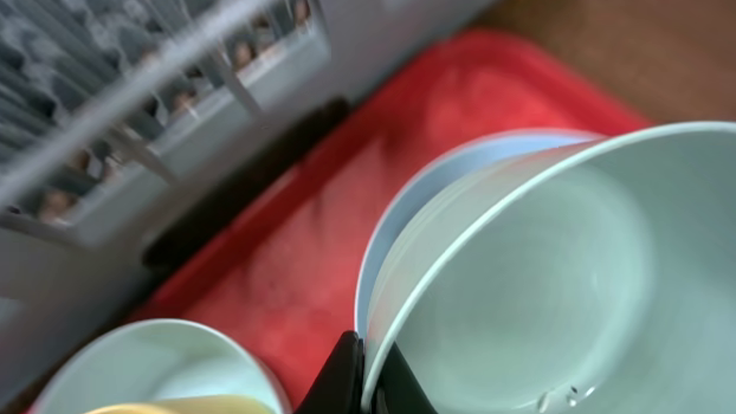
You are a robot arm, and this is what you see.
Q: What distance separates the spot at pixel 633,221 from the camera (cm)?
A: 11.2 cm
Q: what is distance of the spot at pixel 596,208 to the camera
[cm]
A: 11.3 cm
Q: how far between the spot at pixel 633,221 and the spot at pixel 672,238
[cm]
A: 1.0 cm
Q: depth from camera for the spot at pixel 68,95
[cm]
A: 24.6 cm
